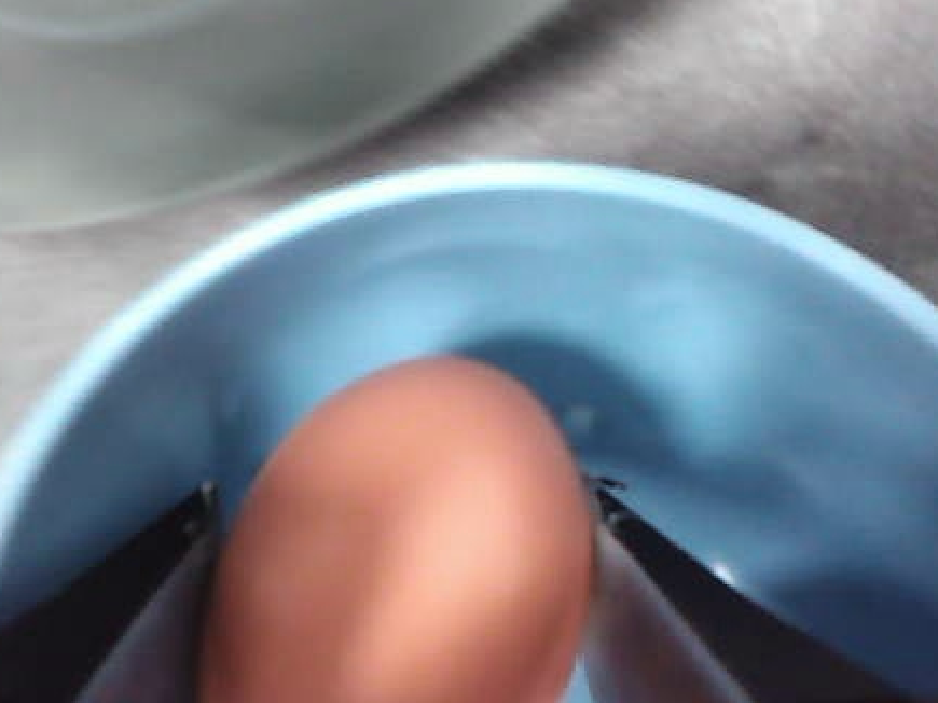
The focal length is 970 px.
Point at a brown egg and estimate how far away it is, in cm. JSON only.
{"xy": [404, 579], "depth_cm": 9.7}
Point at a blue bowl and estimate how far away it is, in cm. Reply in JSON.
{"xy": [801, 421], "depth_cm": 11.7}
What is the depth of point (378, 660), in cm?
9.5
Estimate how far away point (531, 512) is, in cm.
10.3
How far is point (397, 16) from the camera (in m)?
0.150
